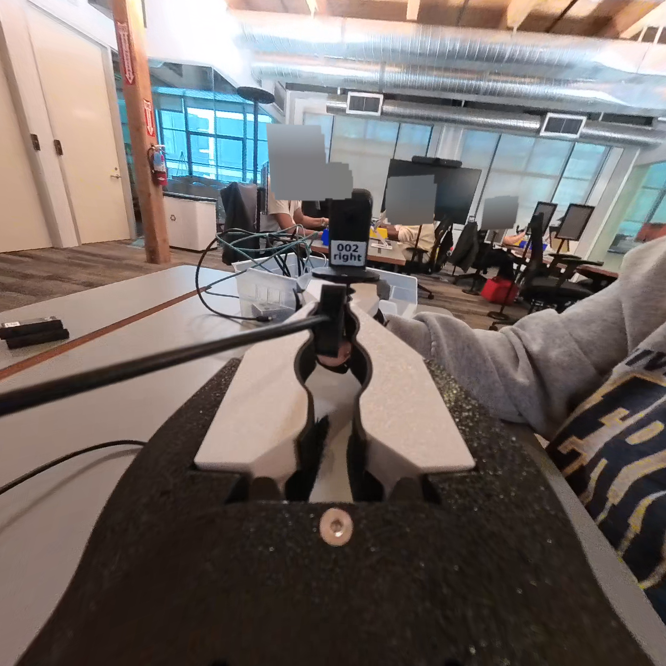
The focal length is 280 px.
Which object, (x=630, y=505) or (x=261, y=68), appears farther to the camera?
(x=261, y=68)

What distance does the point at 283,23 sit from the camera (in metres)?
3.64

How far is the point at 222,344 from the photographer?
0.263ft

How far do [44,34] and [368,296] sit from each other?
5.20 meters

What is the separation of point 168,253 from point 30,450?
3.86 meters

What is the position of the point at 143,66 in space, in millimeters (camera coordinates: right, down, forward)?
(-1834, -2571, 2699)

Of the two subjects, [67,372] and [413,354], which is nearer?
[413,354]

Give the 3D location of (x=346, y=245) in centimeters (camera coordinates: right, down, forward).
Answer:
(1.5, -9.7, 31.2)

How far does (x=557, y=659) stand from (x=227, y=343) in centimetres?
8.5

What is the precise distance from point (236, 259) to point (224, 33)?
13.068ft

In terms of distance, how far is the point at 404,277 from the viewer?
1.848 ft

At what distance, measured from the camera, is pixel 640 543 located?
8.18 inches

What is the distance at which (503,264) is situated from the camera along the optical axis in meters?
4.38

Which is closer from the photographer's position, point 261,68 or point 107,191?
point 107,191

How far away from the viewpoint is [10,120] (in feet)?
9.40

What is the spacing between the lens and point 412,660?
0.04 m

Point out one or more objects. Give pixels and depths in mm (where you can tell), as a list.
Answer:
- tabletop (108, 414): 270 mm
- hub (330, 324): 118 mm
- grey sleeve (504, 353): 346 mm
- clear bin (274, 292)
- cable (144, 364)

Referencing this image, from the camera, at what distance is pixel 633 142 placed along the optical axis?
4.72 meters
